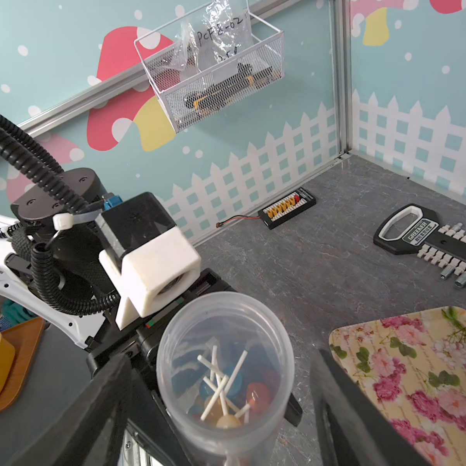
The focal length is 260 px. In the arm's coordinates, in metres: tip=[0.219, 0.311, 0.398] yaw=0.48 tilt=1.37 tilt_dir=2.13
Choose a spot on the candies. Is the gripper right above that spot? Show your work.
Candies: pixel (226, 392)
Going straight down, the gripper lands at: (230, 391)
Offset right in the picture ≈ -0.001 m
Offset up in the picture ≈ 0.000 m
Picture right, in the arm's axes = (cos(yaw), sin(yaw)) = (cos(0.48), sin(0.48)) = (0.887, 0.462)
Picture up, in the arm's axes = (-sin(yaw), cos(yaw)) = (-0.462, 0.887)
Move = offset right × picture right + offset up × picture up = -0.001 × (0.887, 0.462) + 0.000 × (-0.462, 0.887) = (-0.001, 0.000) m
New position = tip + move = (0.219, 0.311) + (-0.001, 0.000) = (0.218, 0.311) m
Length of the move = √((-0.001)² + 0.000²) = 0.001 m
Lined up (within 0.02 m)? 0.001 < 0.02, so yes
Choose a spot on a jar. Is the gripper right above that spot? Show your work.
Jar: pixel (279, 347)
Going straight down, the gripper lands at: (230, 391)
Offset right in the picture ≈ 0.022 m
Offset up in the picture ≈ 0.014 m
Picture right, in the arm's axes = (cos(yaw), sin(yaw)) = (cos(0.48), sin(0.48)) = (0.887, 0.462)
Picture up, in the arm's axes = (-sin(yaw), cos(yaw)) = (-0.462, 0.887)
Move = offset right × picture right + offset up × picture up = 0.022 × (0.887, 0.462) + 0.014 × (-0.462, 0.887) = (0.013, 0.023) m
New position = tip + move = (0.219, 0.311) + (0.013, 0.023) = (0.232, 0.334) m
Length of the move = √(0.013² + 0.023²) = 0.026 m
Lined up (within 0.02 m)? 0.026 ≥ 0.02, so no
